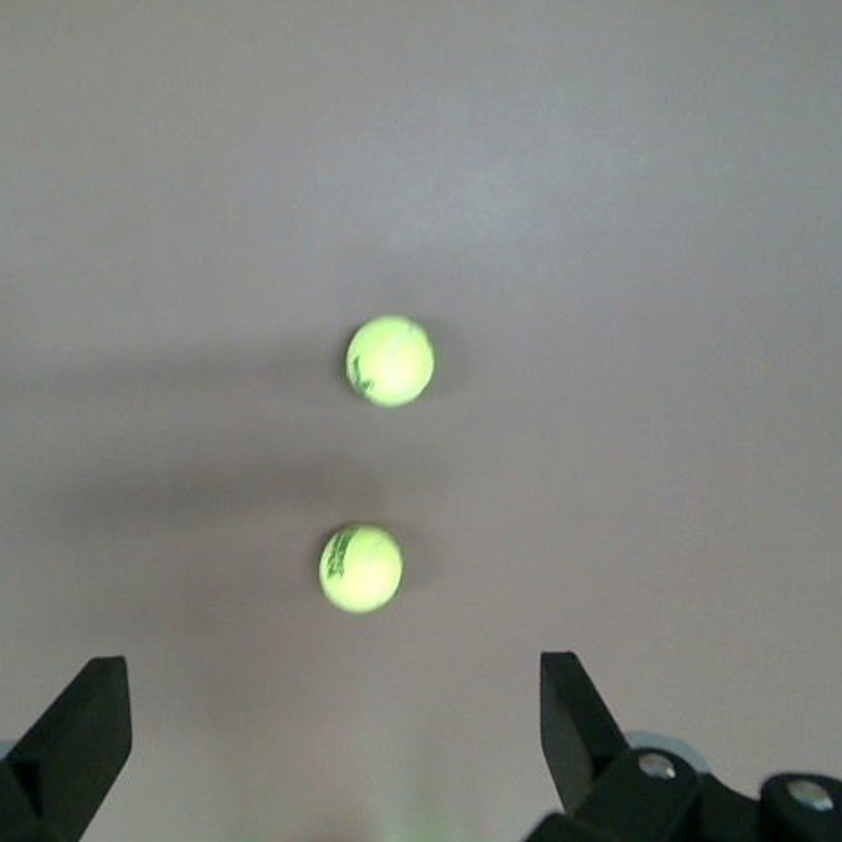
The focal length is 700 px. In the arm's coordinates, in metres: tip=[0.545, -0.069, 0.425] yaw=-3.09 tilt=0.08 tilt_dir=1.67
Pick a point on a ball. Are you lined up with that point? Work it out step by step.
Ball: pixel (390, 350)
Spot straight below the gripper: (360, 393)
Gap right in the image ~ 0.023 m
Gap up in the image ~ 0.035 m
Image right, in the arm's axes = (cos(yaw), sin(yaw)) = (cos(-3.09), sin(-3.09)) = (-0.999, -0.052)
Image up, in the arm's axes = (-sin(yaw), cos(yaw)) = (0.052, -0.999)
Move = gap right * image right + gap up * image up = 0.023 * (-0.999, -0.052) + 0.035 * (0.052, -0.999) = (-0.021, -0.036) m
Goal = tip + move = (0.545, -0.069) + (-0.021, -0.036) = (0.524, -0.105) m
Distance to move = sqrt((-0.021)**2 + (-0.036)**2) = 0.042 m
Lined up (within 0.02 m)? 0.042 >= 0.02, so no
